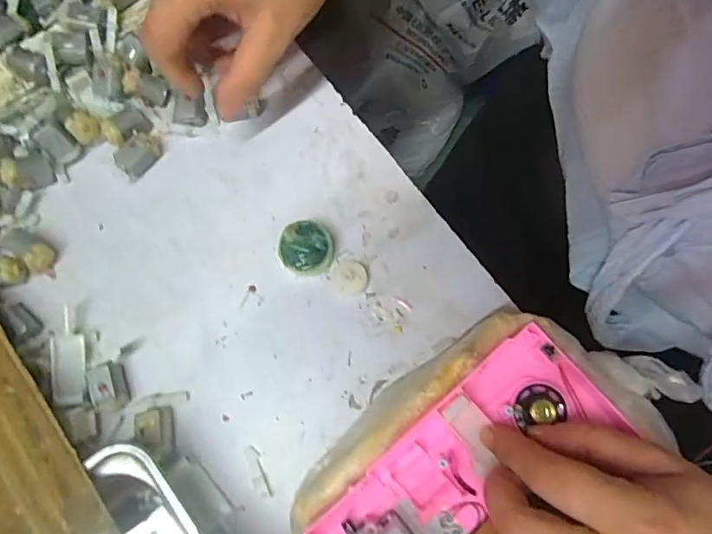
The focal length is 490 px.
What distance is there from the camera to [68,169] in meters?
0.329

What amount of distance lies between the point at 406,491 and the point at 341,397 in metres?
0.067

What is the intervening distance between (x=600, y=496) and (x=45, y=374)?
0.297 meters

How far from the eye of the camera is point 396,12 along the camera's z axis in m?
0.734

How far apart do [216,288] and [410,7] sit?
609 millimetres

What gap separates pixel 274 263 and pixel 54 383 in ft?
0.473

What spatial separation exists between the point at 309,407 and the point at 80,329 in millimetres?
151

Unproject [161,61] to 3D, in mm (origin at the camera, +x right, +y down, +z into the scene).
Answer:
(-104, -110, 261)

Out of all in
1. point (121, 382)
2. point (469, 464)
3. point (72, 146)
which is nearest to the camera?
point (469, 464)

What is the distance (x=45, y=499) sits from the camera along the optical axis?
24.3cm

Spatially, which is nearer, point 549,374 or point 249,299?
point 549,374

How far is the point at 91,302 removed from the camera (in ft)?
1.016

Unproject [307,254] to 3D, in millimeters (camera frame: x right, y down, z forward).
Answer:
(-30, -8, 302)

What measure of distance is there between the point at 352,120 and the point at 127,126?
0.149 meters

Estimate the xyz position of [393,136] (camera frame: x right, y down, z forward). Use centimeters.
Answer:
(7.5, -25.9, 96.9)

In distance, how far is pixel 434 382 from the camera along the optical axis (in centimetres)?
26.0

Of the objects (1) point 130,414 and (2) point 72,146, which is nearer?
(1) point 130,414

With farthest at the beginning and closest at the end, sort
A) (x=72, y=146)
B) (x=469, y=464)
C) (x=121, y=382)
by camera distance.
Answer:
1. (x=72, y=146)
2. (x=121, y=382)
3. (x=469, y=464)

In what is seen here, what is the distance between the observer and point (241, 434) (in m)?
0.294

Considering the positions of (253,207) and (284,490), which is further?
(253,207)

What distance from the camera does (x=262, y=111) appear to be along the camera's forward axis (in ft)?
1.114

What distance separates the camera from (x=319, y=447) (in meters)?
0.289

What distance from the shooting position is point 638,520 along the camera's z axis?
0.630ft
